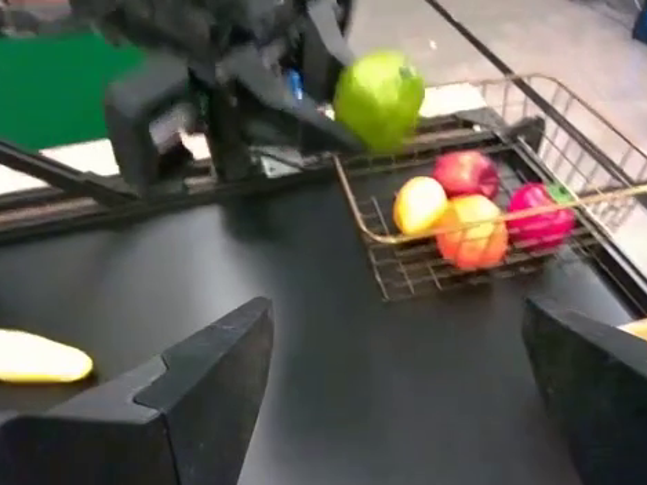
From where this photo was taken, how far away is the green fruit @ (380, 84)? Looking through the camera, the green fruit @ (380, 84) is about 21.3 centimeters away.
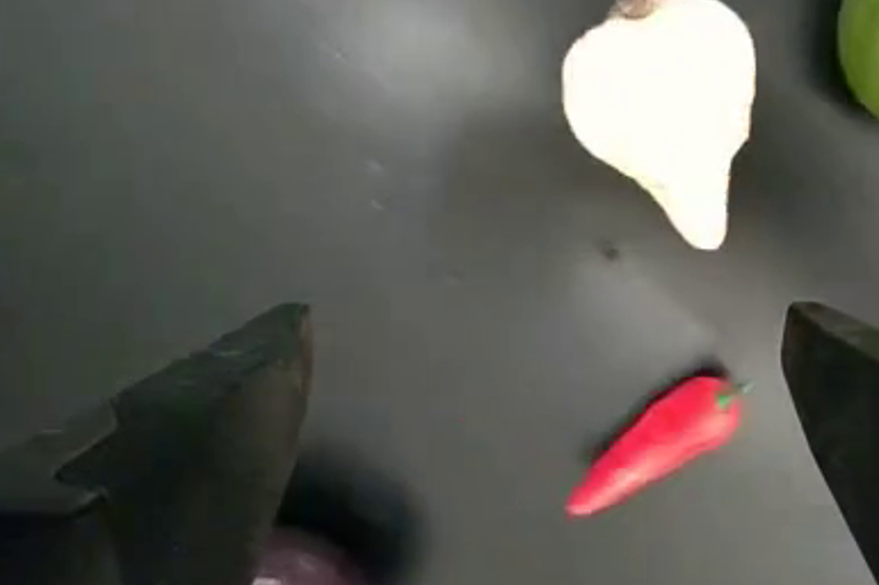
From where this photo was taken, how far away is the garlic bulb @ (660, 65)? Looking through the camera, the garlic bulb @ (660, 65) is about 15.6 centimeters away.
